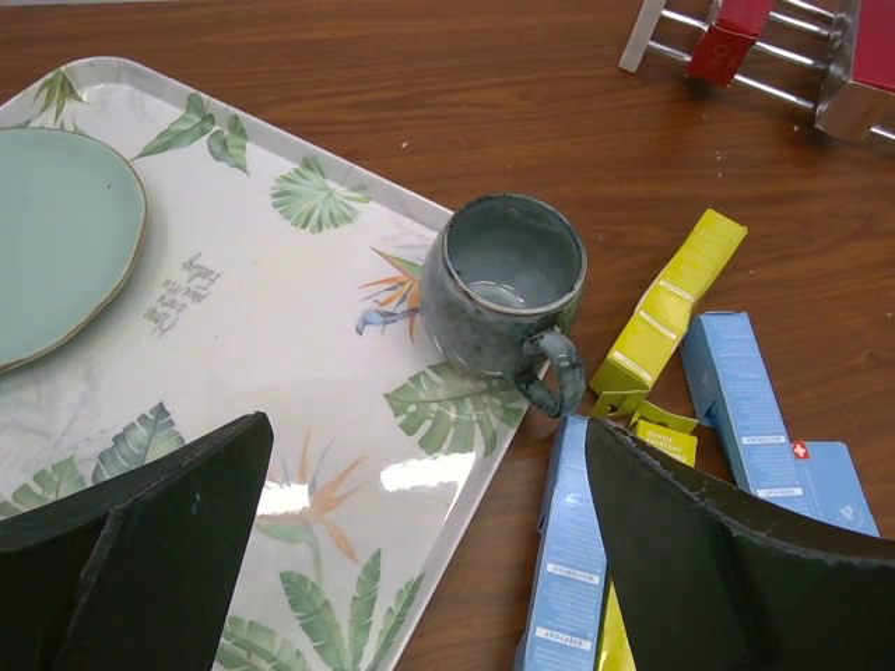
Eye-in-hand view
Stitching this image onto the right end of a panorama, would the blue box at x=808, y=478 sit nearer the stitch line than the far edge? No
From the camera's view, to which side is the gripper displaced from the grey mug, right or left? Left
